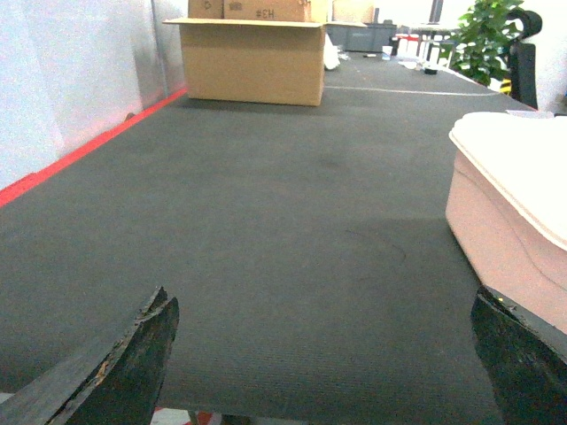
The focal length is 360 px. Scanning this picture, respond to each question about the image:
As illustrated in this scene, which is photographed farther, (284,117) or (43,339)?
(284,117)

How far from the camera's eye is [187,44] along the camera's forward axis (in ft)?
3.708

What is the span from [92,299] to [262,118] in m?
0.770

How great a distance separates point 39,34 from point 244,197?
0.529m

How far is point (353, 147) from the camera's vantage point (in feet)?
2.824

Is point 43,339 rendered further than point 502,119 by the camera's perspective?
No

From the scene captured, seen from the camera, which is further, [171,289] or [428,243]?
[428,243]

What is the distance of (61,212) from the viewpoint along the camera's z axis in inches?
22.20

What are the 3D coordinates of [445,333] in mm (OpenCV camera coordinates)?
(161, 117, 373)

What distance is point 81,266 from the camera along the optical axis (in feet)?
1.485

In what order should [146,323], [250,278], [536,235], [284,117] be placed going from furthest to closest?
[284,117] > [250,278] > [536,235] > [146,323]

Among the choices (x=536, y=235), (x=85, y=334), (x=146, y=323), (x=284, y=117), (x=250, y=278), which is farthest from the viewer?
(x=284, y=117)

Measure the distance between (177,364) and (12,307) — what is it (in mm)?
209

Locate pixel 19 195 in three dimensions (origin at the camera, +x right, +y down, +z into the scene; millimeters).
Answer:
(-471, -45, 617)

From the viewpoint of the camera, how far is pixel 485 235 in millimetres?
416

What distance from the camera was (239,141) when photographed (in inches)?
34.50

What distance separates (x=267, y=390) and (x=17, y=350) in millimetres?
247

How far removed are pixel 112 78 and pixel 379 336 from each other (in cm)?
95.3

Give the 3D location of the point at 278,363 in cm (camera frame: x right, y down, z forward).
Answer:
(-1.2, 13.7, 34.2)

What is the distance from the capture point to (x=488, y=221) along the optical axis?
15.89 inches

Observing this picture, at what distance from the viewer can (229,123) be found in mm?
999

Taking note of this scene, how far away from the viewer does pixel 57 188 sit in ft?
2.094

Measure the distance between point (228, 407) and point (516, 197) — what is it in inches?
12.63
